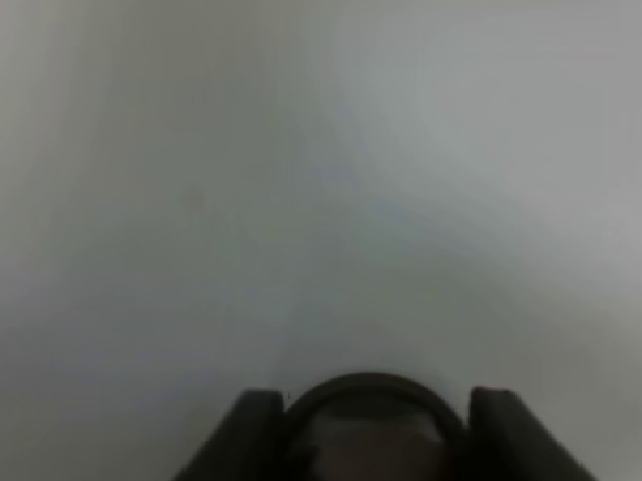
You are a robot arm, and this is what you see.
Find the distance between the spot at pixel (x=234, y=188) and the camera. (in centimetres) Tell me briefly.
Somewhere near 14.9 cm.
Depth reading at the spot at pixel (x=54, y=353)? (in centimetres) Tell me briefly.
The spot at pixel (x=54, y=353) sits about 14.2 cm away.
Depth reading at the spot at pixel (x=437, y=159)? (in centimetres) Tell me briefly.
About 15.2 cm from the camera.
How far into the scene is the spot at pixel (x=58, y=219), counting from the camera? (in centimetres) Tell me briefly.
Somewhere near 14.5 cm.
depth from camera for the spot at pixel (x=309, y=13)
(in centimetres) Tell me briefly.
15.6 cm, roughly.
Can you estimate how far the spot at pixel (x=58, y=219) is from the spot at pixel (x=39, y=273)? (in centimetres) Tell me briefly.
That's roughly 1.0 cm.
